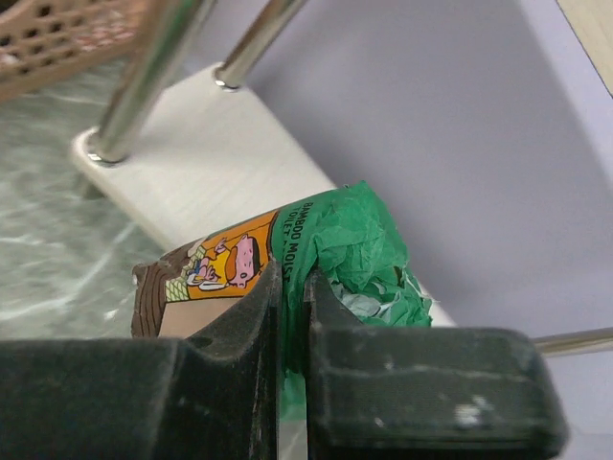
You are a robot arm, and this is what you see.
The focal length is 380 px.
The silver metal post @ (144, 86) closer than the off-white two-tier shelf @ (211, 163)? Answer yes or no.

yes

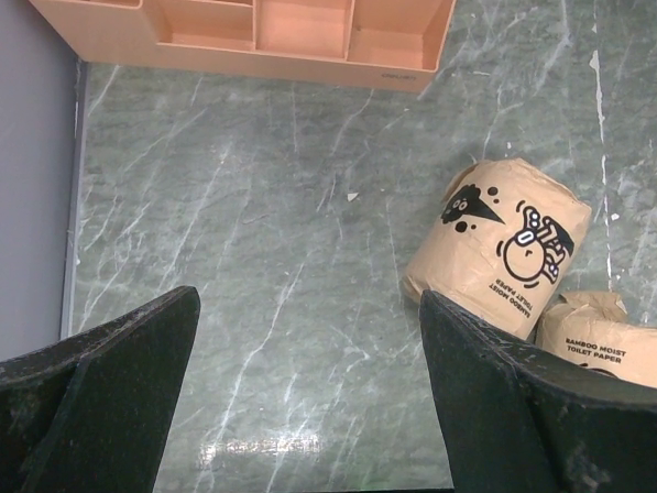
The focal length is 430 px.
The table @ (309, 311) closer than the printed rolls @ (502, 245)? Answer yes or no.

no

